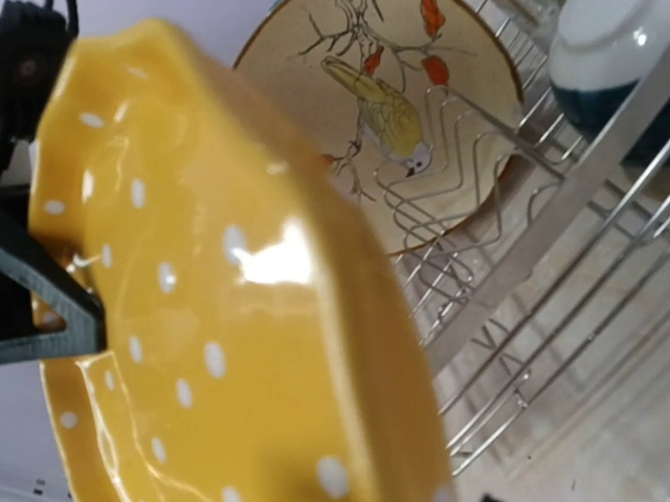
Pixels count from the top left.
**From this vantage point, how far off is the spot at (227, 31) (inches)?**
22.6

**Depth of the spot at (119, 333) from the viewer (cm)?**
16.4

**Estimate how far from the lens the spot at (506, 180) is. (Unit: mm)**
382

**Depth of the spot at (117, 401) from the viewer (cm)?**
17.6

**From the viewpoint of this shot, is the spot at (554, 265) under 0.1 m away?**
No

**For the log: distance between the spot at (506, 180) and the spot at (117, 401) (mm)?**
309

